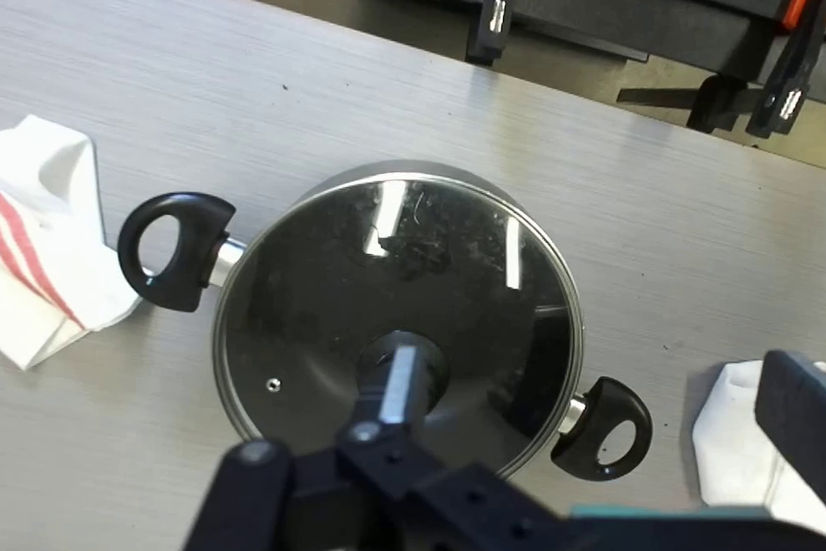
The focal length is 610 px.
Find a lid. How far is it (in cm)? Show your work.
Pixel: (404, 252)
Edge pixels: (222, 295), (580, 328)
Apparent span = √((580 − 222)² + (328 − 295)²) = 360 px
Physical span ≈ 23.8 cm
Distance = focal length × physical span / apparent span = 610 × 23.8 / 360 = 40.3 cm
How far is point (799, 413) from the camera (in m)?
0.140
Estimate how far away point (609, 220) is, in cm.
50.6
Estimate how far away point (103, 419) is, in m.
0.550
